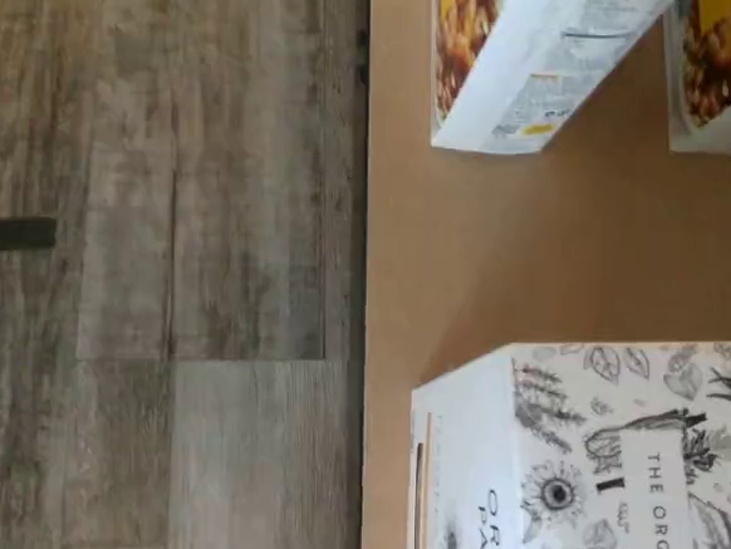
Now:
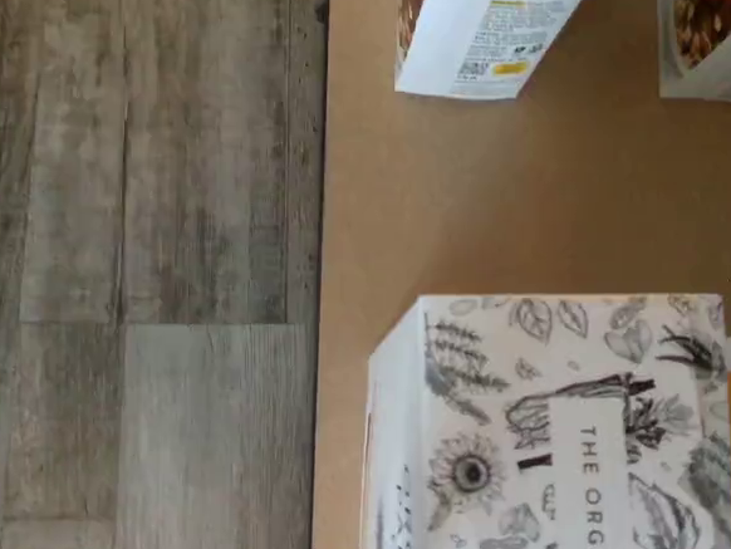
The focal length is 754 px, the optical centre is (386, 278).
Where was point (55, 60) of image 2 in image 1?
[108, 114]
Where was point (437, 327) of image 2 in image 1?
[523, 370]
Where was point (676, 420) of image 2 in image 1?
[724, 448]
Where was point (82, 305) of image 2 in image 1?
[134, 343]
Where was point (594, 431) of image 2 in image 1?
[658, 457]
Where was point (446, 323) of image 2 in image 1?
[531, 367]
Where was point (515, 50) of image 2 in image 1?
[546, 114]
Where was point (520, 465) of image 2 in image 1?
[598, 487]
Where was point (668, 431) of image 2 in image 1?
[719, 457]
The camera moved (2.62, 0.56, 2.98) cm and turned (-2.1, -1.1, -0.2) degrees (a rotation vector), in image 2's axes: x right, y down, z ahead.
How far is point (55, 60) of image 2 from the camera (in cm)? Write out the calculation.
Same point in image 1: (108, 114)
Lens distortion: small
With the camera's turn undone = (108, 114) rotated by (2.1, 1.1, 0.2) degrees = (123, 85)
Shift in x = 123 − 55 = 68 px
Pixels from centre = 123 − 386 = -263 px
Depth = (focal length × move right − pixels from centre × move ahead) ÷ shift = (754 × 2.62 − (-263) × 2.98) ÷ 68 = (1975.48 − (-783.74)) ÷ 68 = 2759.22 ÷ 68 = 40.6 cm
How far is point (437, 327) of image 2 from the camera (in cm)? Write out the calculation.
Same point in image 1: (523, 370)
Lens distortion: small
With the camera's turn undone = (523, 370) rotated by (2.1, 1.1, 0.2) degrees = (537, 343)
Shift in x = 537 − 437 = 100 px
Pixels from centre = 537 − 386 = 151 px
Depth = (focal length × move right − pixels from centre × move ahead) ÷ shift = (754 × 2.62 − 151 × 2.98) ÷ 100 = (1975.48 − 449.98) ÷ 100 = 1525.5 ÷ 100 = 15.3 cm
